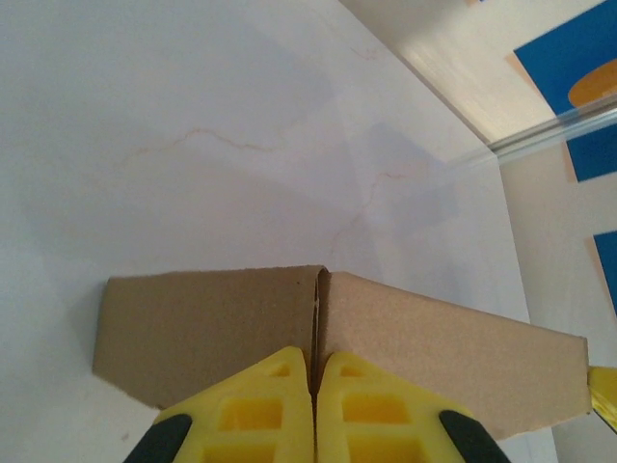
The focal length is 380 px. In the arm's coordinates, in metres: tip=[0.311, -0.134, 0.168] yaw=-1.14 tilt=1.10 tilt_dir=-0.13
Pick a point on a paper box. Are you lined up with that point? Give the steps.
Paper box: pixel (207, 333)
Spot straight below the gripper: (182, 379)
Error right in the image ≈ -0.006 m (measured in the arm's xy plane; from this camera angle, the point appears right of the landing spot)
Error up in the image ≈ 0.013 m
Image right, in the arm's axes = (cos(yaw), sin(yaw)) = (cos(-1.14), sin(-1.14)) = (0.418, -0.909)
Image up, in the arm's axes = (-sin(yaw), cos(yaw)) = (0.909, 0.418)
Move = error right · image right + error up · image up = -0.006 · (0.418, -0.909) + 0.013 · (0.909, 0.418) = (0.009, 0.011) m
Goal = tip + move = (0.311, -0.134) + (0.009, 0.011) = (0.320, -0.123) m
Length of the move = √(0.009² + 0.011²) = 0.014 m
Lined up (within 0.02 m)? 0.014 < 0.02, so yes
